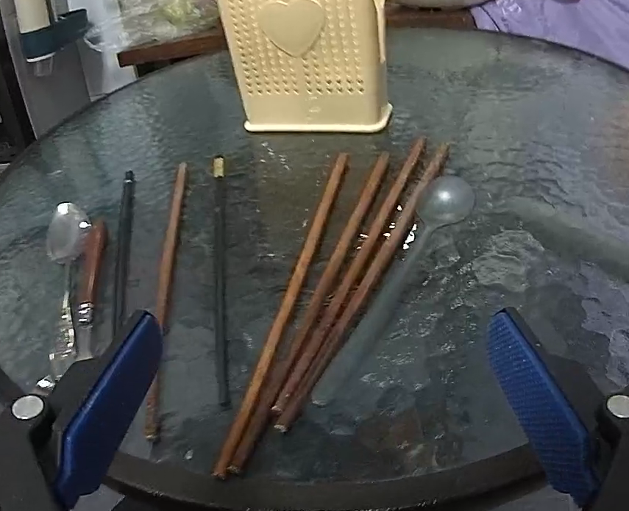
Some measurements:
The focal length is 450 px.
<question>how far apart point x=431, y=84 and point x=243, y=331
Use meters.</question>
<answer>0.366 m</answer>
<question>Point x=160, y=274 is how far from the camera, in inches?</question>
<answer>10.3 in</answer>
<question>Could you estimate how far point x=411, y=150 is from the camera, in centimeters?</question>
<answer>34.2 cm</answer>
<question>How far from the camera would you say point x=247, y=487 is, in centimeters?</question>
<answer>15.4 cm</answer>
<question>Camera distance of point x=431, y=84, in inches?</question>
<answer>18.1 in</answer>
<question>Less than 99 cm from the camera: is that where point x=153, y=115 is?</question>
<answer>yep</answer>
